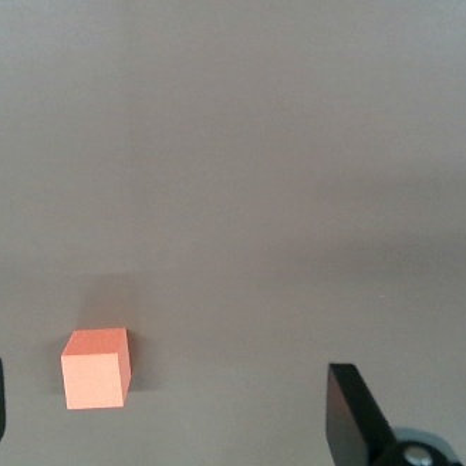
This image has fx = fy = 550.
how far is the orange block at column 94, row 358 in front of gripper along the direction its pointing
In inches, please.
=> Approx. 15.5 inches
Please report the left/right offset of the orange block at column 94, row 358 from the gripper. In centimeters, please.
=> Left by 10.3 centimeters
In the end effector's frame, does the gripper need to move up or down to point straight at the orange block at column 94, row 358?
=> Down
